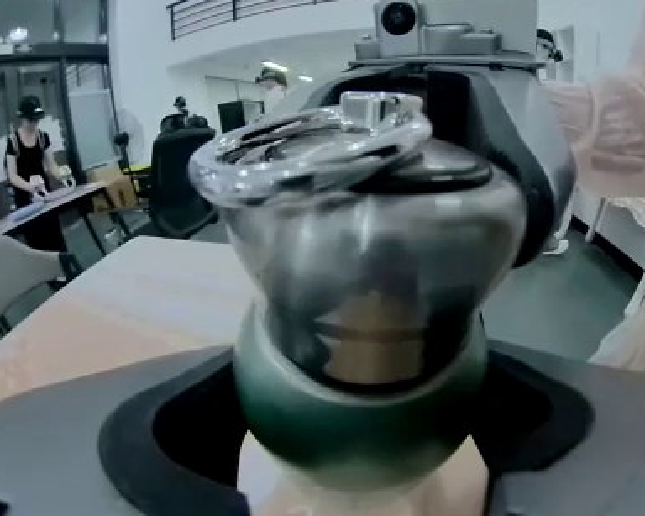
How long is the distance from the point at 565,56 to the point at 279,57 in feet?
16.036

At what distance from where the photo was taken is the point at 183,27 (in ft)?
10.983

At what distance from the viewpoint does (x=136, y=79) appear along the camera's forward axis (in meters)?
3.202

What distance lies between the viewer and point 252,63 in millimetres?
4381

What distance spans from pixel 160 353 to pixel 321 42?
494.0 centimetres

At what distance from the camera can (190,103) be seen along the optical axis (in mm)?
4406

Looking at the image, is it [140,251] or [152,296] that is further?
[140,251]

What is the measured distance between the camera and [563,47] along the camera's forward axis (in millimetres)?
1145

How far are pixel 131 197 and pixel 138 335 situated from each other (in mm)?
3904

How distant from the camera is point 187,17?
127.44 inches

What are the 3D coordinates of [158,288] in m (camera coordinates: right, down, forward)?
(-0.278, 0.057, 0.404)

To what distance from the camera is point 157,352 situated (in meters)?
0.293

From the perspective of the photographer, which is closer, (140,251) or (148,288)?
(148,288)

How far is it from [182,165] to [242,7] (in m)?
4.226

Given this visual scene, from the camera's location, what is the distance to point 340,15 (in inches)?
110.33

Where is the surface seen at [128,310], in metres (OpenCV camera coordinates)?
(-0.306, 0.089, 0.359)

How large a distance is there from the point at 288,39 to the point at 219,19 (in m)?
1.435

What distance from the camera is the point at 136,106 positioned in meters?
3.368

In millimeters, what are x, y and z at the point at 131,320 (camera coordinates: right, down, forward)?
(-285, 99, 341)

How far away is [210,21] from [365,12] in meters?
2.808
